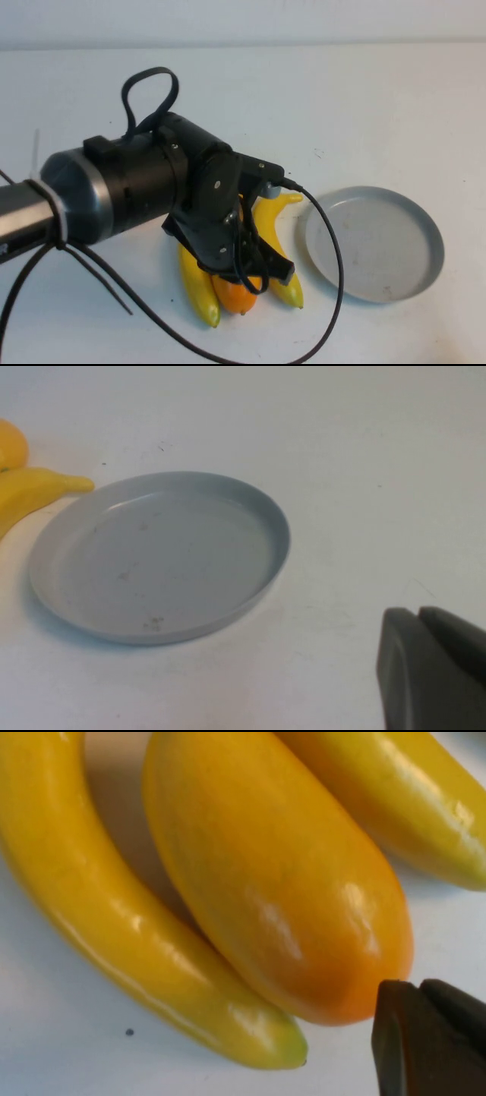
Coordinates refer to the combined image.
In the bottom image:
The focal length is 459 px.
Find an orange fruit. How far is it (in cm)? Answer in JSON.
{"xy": [282, 884], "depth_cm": 12.6}
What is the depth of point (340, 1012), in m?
0.14
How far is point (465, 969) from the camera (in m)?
0.21
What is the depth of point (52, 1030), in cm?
19.8
